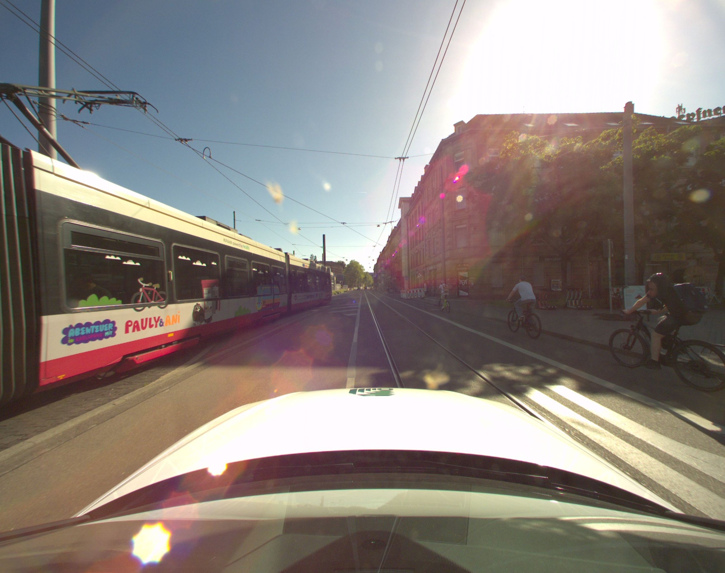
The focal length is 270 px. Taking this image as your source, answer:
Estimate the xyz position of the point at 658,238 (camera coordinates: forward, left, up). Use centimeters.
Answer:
(2081, -2233, 351)

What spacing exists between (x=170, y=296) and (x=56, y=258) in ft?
6.75

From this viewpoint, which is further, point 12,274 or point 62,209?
point 62,209

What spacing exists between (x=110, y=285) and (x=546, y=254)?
29242 mm

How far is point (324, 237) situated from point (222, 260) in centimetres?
5073

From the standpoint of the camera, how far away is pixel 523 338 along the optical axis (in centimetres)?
769

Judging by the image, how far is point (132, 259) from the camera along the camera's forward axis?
467 cm

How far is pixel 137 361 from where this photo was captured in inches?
189

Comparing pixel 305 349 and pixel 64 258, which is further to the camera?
pixel 305 349

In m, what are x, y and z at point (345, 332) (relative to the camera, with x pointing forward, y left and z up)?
(9.03, 0.75, -1.56)

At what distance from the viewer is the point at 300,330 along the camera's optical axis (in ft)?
31.1

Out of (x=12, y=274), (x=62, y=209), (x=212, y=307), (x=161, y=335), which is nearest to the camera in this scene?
(x=12, y=274)

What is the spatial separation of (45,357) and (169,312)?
2.04 meters

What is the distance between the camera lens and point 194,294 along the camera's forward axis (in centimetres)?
652

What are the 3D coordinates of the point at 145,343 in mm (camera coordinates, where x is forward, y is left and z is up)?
(4902, 4020, -1036)

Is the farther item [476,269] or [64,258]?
[476,269]

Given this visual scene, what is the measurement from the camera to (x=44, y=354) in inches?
136

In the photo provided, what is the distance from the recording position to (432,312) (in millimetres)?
15563

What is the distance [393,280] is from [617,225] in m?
56.9

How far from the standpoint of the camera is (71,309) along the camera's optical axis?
3695 mm

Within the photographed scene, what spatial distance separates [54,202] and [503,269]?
2730 cm

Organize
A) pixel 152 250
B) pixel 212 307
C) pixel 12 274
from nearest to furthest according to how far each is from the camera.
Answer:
pixel 12 274, pixel 212 307, pixel 152 250

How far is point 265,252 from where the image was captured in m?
11.1
